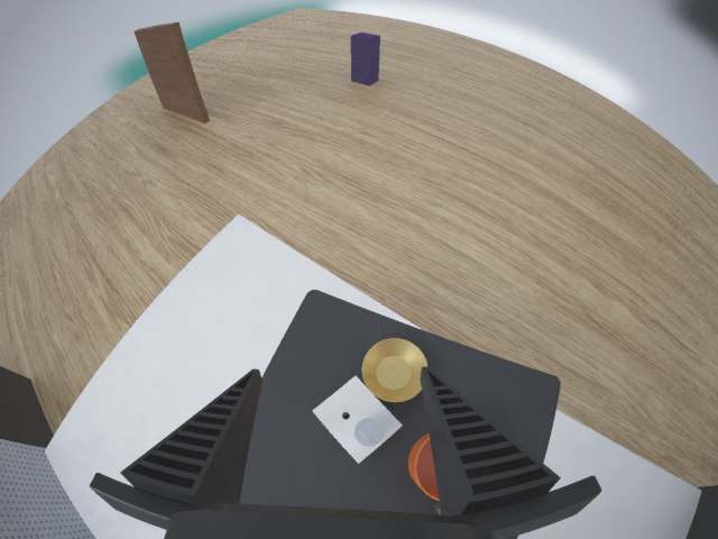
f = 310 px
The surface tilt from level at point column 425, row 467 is 0 deg.
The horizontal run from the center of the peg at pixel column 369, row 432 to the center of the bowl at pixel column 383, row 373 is 11.2 cm.
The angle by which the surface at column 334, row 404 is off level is 0 deg.
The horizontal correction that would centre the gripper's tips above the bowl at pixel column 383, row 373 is 10.7 cm.
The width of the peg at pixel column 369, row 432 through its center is 3.6 cm.
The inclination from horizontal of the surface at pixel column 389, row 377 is 0 deg.
